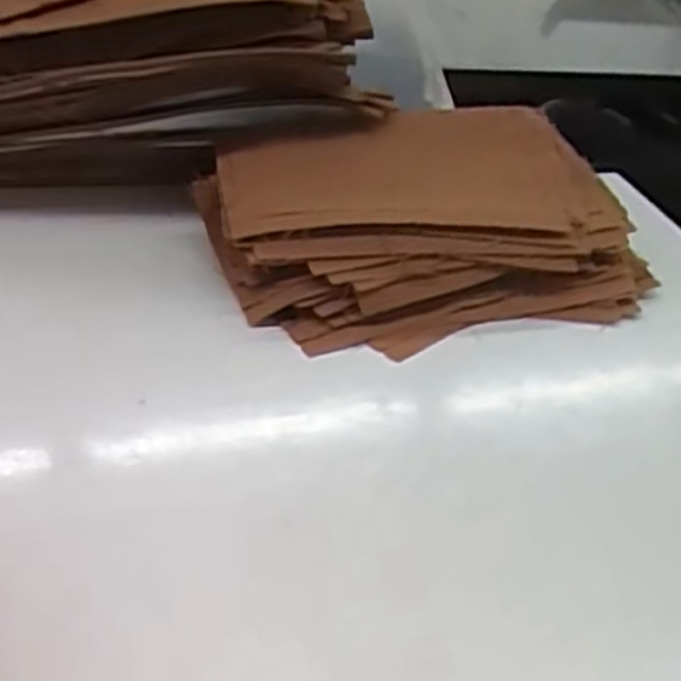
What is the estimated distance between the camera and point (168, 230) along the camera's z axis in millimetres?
528

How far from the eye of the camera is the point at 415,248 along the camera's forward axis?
1.551 feet

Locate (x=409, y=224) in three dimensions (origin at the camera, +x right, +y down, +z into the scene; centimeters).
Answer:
(4.0, -6.6, 47.6)

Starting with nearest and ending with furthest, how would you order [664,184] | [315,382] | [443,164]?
[315,382], [443,164], [664,184]

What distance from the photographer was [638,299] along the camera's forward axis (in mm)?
524

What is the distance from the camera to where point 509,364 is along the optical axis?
1.564 ft

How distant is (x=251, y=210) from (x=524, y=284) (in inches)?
6.60

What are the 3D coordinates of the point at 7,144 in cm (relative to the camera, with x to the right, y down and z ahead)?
(-19.8, -11.6, 49.9)

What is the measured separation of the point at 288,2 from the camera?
50.3 centimetres

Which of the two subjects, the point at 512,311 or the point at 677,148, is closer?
the point at 512,311

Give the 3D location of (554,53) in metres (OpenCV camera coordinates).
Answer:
(0.261, -0.349, 1.017)

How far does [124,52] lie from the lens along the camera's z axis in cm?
48.5

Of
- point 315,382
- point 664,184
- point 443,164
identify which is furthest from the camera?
point 664,184

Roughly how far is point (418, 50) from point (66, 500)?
1.883 ft

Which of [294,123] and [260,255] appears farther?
[294,123]

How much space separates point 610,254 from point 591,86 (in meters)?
0.476

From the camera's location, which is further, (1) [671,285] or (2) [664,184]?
(2) [664,184]

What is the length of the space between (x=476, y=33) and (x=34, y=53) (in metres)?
0.506

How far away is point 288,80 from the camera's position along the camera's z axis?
50.7 cm

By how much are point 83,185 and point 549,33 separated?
67.0 cm

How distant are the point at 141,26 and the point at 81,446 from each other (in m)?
0.244

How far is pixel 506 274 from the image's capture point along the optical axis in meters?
0.491

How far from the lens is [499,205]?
496mm
